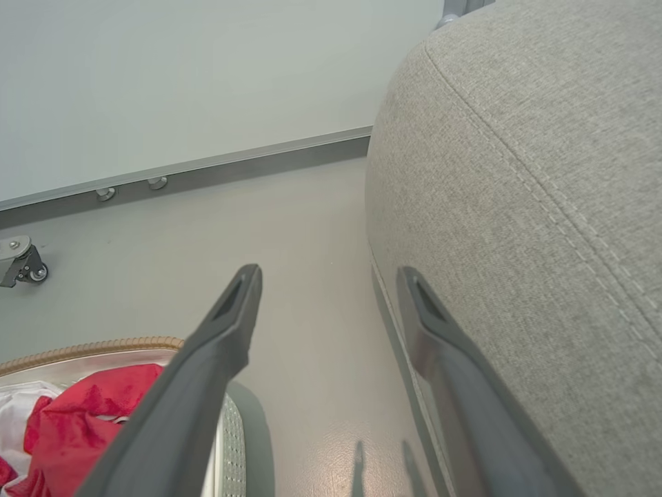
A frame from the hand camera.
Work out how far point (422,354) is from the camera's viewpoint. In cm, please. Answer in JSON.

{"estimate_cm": 8.5}

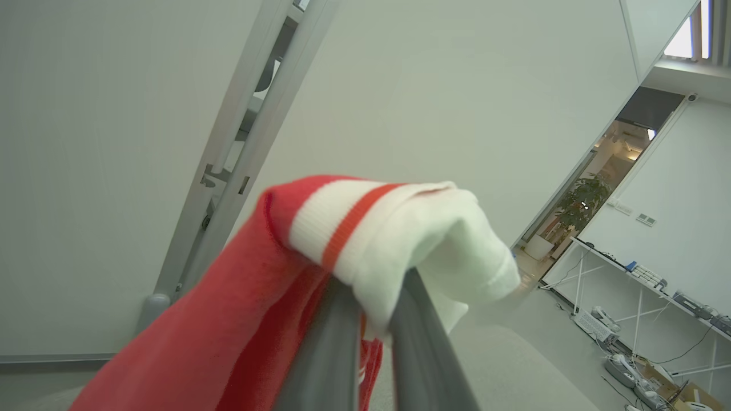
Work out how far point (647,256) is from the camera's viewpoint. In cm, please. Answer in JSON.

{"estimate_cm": 264.5}

